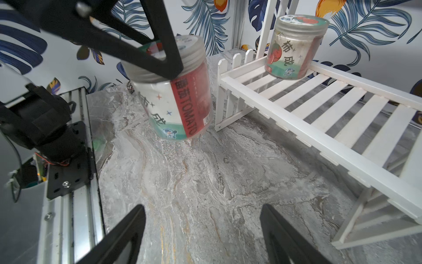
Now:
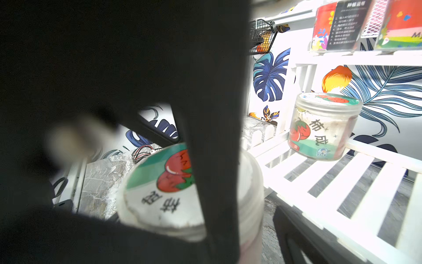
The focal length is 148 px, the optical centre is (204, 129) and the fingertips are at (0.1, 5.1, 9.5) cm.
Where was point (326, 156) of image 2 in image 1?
[291, 76]
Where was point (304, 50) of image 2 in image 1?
out of view
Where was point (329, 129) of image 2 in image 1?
[296, 50]
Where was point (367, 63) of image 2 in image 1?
out of view
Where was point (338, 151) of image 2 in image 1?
[301, 71]
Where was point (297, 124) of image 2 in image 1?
[273, 47]
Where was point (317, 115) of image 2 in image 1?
[288, 36]
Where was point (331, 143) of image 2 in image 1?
[296, 63]
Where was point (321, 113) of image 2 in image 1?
[292, 34]
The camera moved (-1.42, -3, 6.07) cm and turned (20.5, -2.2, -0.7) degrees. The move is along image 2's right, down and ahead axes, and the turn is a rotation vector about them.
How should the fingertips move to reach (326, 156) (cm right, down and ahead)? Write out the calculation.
In image 1: (291, 76)
Lens distortion: small
Corrected for the turn = (291, 76) rotated by (-20.5, 2.2, 0.7) degrees = (294, 132)
Disparity in x = 294 - 326 = -32 px
Pixels from centre = 294 - 204 = 90 px
Depth = (focal length * move right - pixels from centre * move ahead) / disparity = (148 * (-1.42) - 90 * 6.07) / (-32) = (-210.16 - 546.3) / (-32) = -756.46 / (-32) = 23.6 cm
Right of the camera ~ 19.6 cm
Down from the camera ~ 4.2 cm
From the fingertips = (right, down, depth) - fingertips = (19.6, 4.2, 23.6) - (0.1, 5.1, 9.5) = (19.5, -0.9, 14.1) cm
Between the fingers? no
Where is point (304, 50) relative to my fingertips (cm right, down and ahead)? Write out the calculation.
In image 1: out of view, so can't triangulate
Depth by eye ~ 22.5 cm
Right of the camera ~ 15.4 cm
Down from the camera ~ -11.1 cm
From the fingertips = (right, down, depth) - fingertips = (15.4, -11.1, 22.5) - (0.1, 5.1, 9.5) = (15.3, -16.2, 13.0) cm
Between the fingers? no
